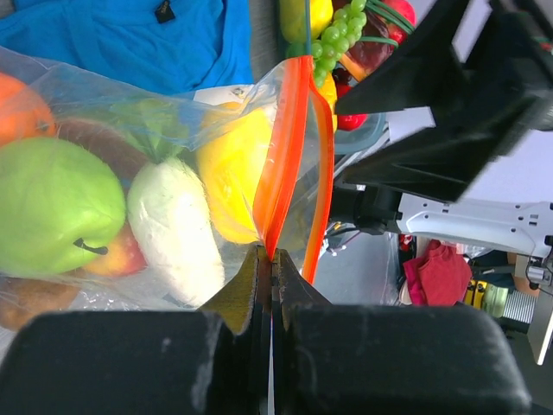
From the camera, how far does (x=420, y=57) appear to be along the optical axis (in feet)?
0.77

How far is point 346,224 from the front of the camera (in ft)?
2.23

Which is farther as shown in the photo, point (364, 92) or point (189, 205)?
point (364, 92)

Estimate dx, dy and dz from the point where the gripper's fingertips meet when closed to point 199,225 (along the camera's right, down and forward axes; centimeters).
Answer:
(-4.8, -0.8, 7.4)

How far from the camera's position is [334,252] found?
686 millimetres

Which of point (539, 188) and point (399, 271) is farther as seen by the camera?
point (399, 271)

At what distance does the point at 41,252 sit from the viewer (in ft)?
0.66

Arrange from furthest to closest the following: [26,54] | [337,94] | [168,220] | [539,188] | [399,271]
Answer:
[399,271], [539,188], [337,94], [26,54], [168,220]

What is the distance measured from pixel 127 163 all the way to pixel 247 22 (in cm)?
27.0

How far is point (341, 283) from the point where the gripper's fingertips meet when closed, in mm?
624

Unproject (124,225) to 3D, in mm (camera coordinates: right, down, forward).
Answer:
(-96, 10, 214)

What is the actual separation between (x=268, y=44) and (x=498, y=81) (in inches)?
14.35

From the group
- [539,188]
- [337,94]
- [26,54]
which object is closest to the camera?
[26,54]

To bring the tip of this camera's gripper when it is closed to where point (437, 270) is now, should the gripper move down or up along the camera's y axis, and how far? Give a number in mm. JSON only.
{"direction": "down", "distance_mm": 151}

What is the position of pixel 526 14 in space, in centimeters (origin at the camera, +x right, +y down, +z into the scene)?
(13.1, -10.3, 17.7)

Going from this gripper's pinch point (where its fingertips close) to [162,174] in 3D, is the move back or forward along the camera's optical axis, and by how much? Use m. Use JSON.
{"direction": "forward", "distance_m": 0.067}

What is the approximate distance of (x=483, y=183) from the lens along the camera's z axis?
763 millimetres

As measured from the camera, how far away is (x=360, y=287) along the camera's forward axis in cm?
82.4

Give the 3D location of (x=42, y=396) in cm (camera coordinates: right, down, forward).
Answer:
(-2.0, 1.6, 2.9)

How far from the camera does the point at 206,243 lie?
0.750 ft

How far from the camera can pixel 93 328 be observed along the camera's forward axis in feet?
0.11

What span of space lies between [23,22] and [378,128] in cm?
51.2

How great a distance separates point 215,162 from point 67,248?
10.3 centimetres

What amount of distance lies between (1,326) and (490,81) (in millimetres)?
379

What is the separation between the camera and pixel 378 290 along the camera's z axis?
3.020 ft

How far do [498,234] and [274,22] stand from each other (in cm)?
42.1

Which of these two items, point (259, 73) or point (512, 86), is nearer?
point (512, 86)
